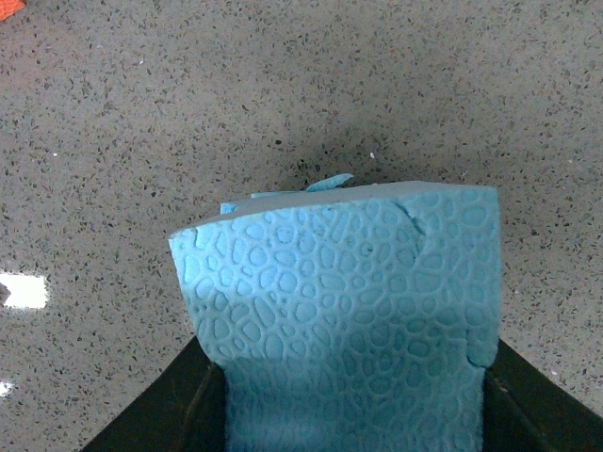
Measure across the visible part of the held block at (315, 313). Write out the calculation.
Physical span ~ 5.8 cm
Edges: (188, 313), (499, 313)
Span in the image = 499 - 188 = 311 px
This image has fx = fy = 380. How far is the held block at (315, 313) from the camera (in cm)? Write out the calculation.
Depth = focal length * physical span / span in the image = 380 * 5.8 / 311 = 7.1 cm
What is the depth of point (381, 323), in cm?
6.9
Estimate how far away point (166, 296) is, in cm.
19.7
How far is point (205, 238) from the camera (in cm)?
7.0
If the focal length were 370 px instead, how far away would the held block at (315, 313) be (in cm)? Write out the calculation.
Depth = focal length * physical span / span in the image = 370 * 5.8 / 311 = 6.9 cm
